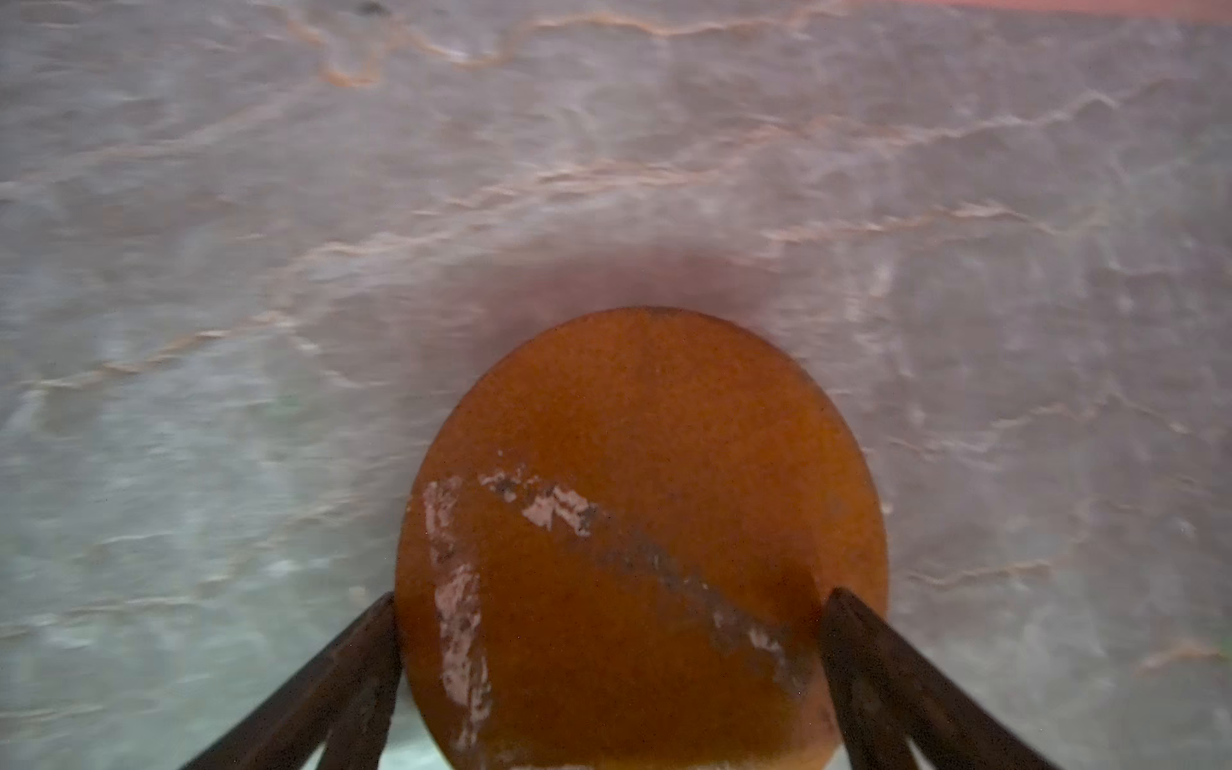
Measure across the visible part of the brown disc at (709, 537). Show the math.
Actual size ≈ 10.1 cm
Edges: (401, 540), (884, 536)
Apparent size = √((884 - 401)² + (540 - 536)²) = 483 px
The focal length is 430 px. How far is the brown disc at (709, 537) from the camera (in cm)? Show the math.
Depth = focal length × actual size / apparent size = 430 × 10.1 / 483 = 9.0 cm
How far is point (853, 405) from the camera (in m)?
0.116
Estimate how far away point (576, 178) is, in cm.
11.6
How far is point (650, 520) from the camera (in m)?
0.088
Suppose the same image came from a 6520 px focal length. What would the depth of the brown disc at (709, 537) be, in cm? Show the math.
Depth = focal length × actual size / apparent size = 6520 × 10.1 / 483 = 136.3 cm
